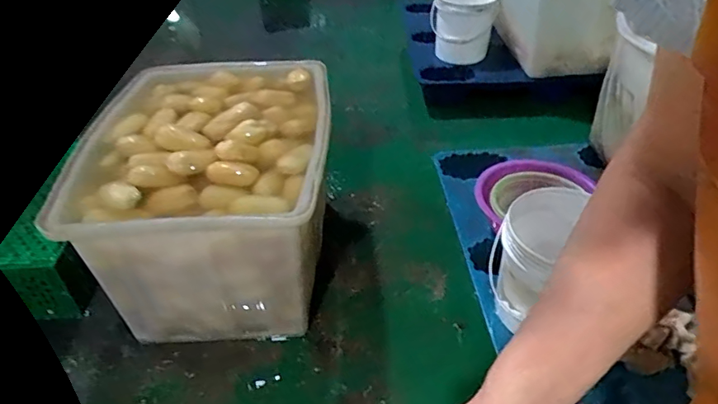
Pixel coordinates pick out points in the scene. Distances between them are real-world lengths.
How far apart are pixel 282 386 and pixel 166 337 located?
1.135 feet

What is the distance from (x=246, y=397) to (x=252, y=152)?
1.995ft

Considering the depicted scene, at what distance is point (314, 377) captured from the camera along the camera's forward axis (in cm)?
129.9

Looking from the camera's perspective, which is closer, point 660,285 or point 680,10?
point 680,10

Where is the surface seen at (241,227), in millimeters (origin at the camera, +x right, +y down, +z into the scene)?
(-248, 53, 1077)

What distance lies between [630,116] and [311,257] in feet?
2.69

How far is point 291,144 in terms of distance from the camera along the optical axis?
4.385 feet

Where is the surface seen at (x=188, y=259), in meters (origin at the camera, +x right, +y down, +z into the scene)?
(-0.380, 0.128, 1.141)

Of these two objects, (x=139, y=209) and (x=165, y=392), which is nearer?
(x=139, y=209)

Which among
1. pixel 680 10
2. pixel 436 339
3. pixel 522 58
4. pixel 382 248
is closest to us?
pixel 680 10

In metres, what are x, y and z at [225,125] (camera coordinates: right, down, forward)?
(-0.372, -0.213, 1.426)

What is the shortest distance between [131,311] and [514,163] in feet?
3.70

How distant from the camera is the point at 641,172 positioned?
33.6 centimetres

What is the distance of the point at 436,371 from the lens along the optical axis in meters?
1.31

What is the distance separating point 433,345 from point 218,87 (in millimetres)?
993

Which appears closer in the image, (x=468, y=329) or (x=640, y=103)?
(x=640, y=103)

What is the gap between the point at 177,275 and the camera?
1179 mm

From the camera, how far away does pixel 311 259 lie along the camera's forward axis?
1.26 metres

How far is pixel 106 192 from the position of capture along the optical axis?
1.12 metres

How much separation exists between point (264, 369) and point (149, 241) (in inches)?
17.90

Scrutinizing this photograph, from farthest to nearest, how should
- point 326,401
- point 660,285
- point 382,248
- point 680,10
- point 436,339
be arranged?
point 382,248, point 436,339, point 326,401, point 660,285, point 680,10

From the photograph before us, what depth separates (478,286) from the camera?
1.34m

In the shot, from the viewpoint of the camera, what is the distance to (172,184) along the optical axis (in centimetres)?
119.0
